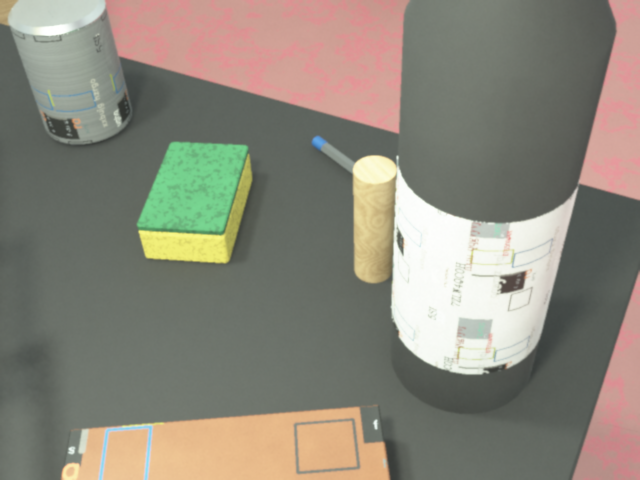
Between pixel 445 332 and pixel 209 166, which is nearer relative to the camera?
pixel 445 332

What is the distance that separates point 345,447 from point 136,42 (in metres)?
1.906

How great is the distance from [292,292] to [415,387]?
11.5 cm

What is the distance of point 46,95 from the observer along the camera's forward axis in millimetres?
631

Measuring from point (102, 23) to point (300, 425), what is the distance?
359 millimetres

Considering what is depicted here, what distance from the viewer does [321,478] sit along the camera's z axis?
406 millimetres

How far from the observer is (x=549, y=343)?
503mm

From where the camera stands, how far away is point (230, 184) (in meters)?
0.572

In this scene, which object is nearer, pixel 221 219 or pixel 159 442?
pixel 159 442

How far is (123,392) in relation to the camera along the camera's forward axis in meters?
0.489

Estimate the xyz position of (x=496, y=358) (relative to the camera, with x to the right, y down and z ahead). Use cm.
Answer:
(9.6, 6.4, 43.2)

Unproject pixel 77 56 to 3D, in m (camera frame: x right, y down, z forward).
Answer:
(-0.185, -0.140, 0.607)

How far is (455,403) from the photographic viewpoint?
46.2 cm

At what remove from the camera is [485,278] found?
0.385 m

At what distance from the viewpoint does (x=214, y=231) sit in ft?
1.770

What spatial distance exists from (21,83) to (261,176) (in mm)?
271
